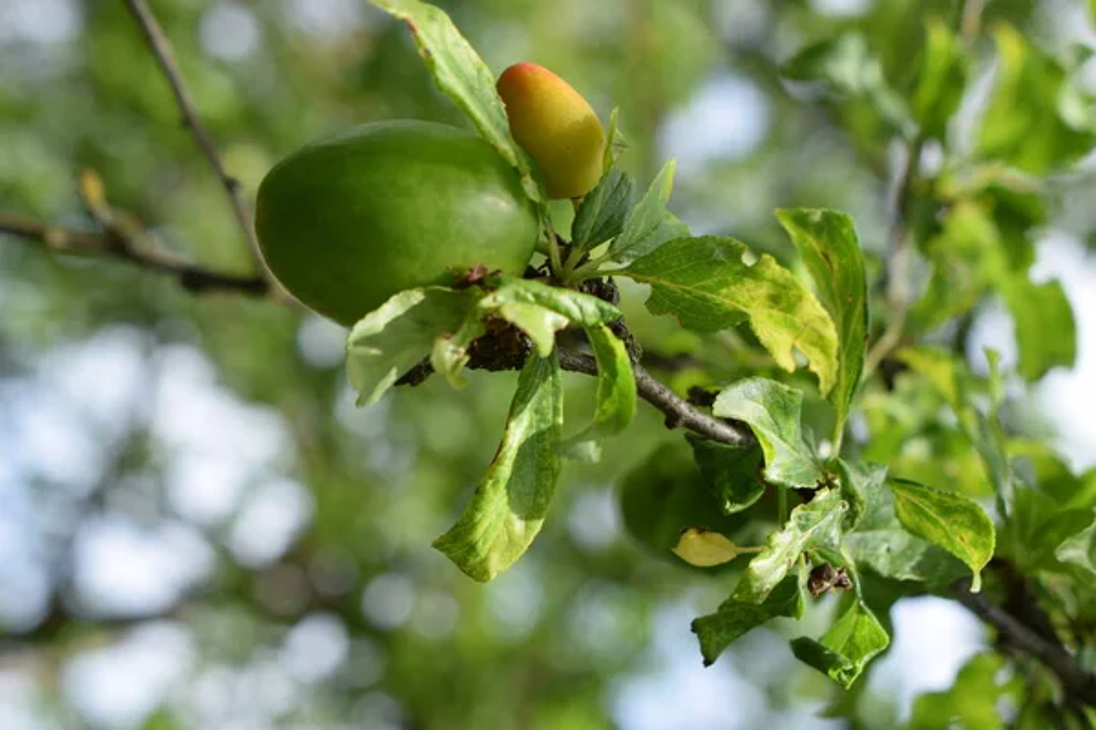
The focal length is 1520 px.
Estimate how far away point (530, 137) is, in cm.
23.1
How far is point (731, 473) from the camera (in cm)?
24.0
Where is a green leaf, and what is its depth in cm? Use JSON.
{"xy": [835, 291], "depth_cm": 25.0}
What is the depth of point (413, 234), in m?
0.215
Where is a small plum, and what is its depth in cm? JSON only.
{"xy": [554, 128], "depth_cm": 23.0}
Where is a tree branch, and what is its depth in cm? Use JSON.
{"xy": [587, 364], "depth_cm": 22.6}
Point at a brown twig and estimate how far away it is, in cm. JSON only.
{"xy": [667, 402], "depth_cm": 22.8}
